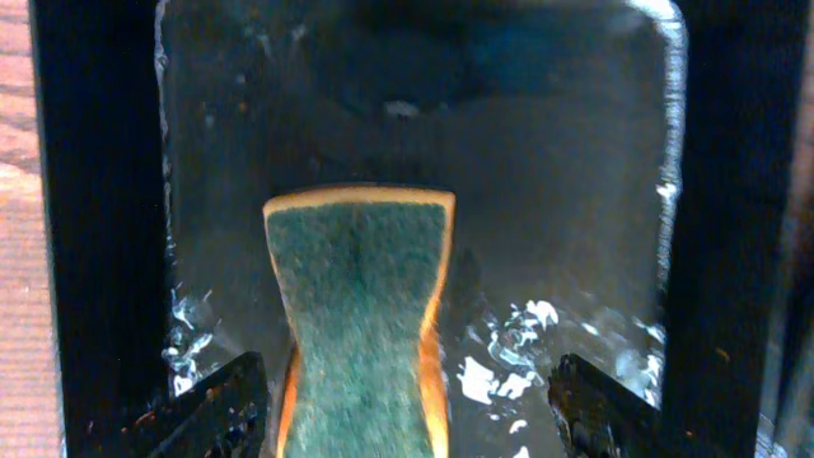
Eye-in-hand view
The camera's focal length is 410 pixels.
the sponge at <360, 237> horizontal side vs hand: Left.
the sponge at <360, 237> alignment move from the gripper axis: 0.5 inches left, 0.8 inches up.
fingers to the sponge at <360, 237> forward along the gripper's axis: 1.1 inches.
